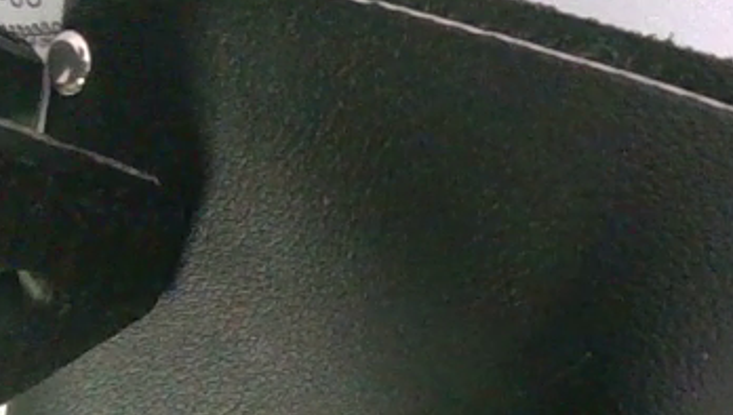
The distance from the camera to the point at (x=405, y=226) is nine centimetres.
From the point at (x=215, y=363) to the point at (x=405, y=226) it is three centimetres.
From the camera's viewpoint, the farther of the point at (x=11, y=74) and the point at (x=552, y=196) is the point at (x=11, y=74).
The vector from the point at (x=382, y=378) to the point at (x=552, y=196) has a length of three centimetres.
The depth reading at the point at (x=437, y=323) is nine centimetres.
